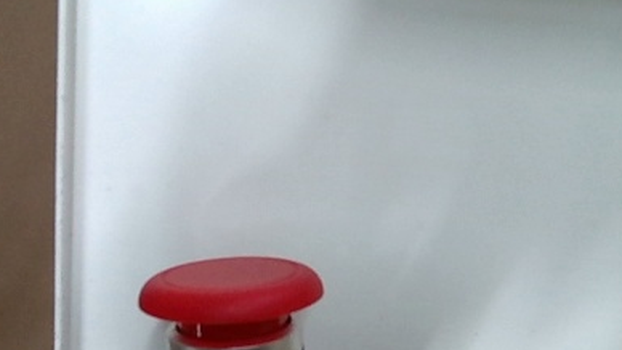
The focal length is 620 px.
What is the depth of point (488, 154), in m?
0.25
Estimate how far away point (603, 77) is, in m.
0.25
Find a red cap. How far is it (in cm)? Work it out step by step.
Location: (238, 299)
Edges: (140, 306), (319, 296)
Size in the image = sqrt((319 - 140)^2 + (306 - 296)^2) = 179 px
True size ≈ 4.0 cm
Distance from the camera = focal length * true size / size in the image = 620 * 4.0 / 179 = 13.9 cm
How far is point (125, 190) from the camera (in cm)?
24.5
